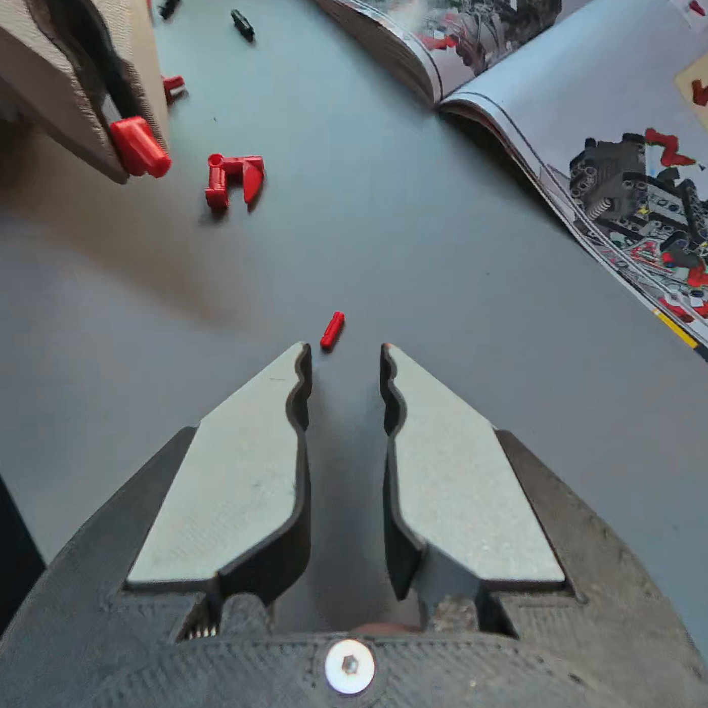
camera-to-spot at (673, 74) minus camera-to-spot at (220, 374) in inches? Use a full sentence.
In this image, the spot at (673, 74) is behind the spot at (220, 374) by roughly 1.5 inches.
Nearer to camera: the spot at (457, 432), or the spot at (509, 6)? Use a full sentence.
Out of the spot at (457, 432) and the spot at (509, 6), closest to the camera is the spot at (457, 432).
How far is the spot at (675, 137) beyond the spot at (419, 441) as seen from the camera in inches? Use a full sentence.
From the camera, the spot at (675, 137) is more distant than the spot at (419, 441) by 4.1 inches.
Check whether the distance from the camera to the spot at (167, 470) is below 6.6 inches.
yes
